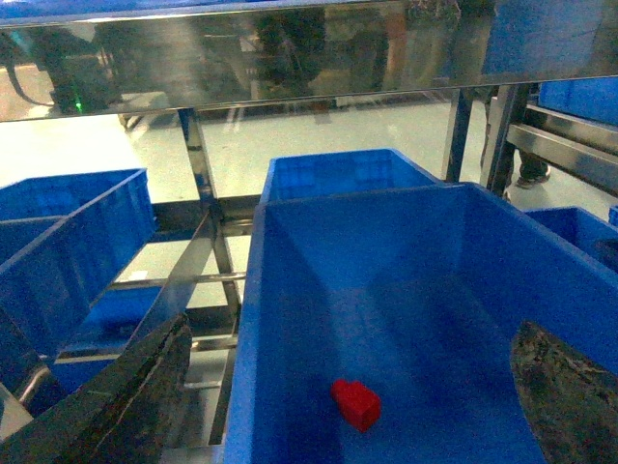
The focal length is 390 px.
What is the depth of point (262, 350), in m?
0.33
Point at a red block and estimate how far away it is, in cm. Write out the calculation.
Pixel: (356, 403)
Opposite edges: (332, 384), (376, 420)
Apparent span = sqrt((376 - 332)^2 + (420 - 384)^2) = 57 px
Real span ≈ 6.1 cm
Distance = focal length * real span / apparent span = 390 * 6.1 / 57 = 41.7 cm
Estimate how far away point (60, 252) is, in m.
0.59
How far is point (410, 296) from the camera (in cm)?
63.4
